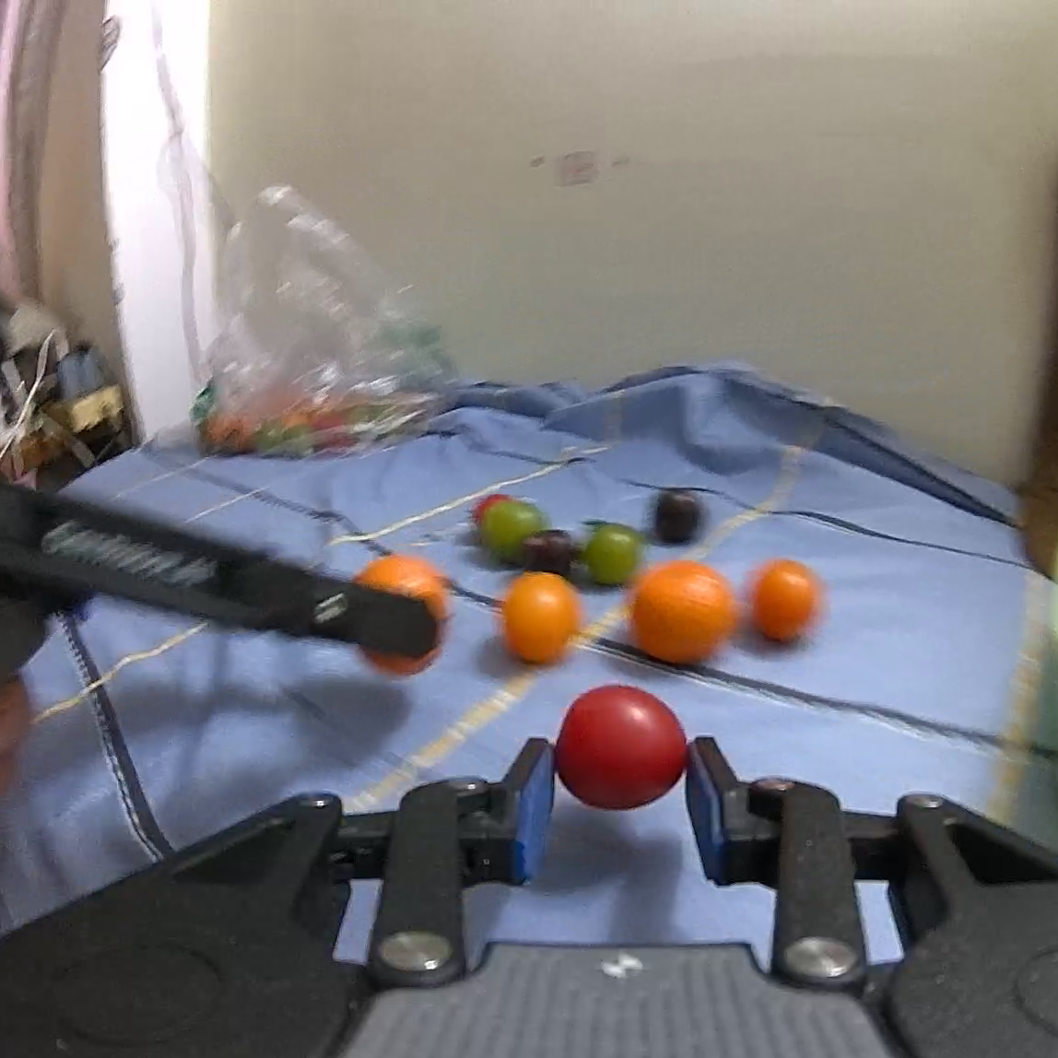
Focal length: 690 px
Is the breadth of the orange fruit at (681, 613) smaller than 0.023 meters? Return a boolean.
false

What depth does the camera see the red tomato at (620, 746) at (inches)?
The red tomato at (620, 746) sits about 5.3 inches away.

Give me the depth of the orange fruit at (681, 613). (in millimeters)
Its depth is about 233 millimeters.

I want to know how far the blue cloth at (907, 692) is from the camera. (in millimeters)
The depth is 224 millimeters.

